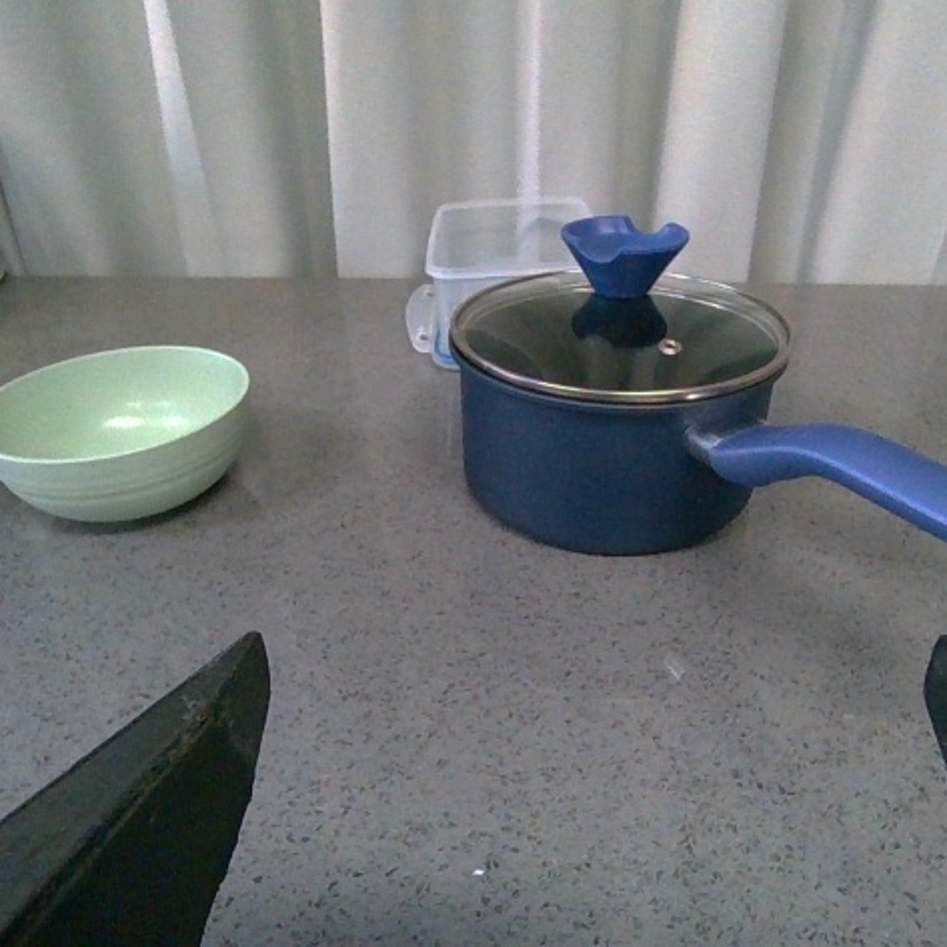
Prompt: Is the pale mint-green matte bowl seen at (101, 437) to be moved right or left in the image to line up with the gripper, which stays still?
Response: right

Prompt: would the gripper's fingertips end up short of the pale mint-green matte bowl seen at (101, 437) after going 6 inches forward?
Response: yes

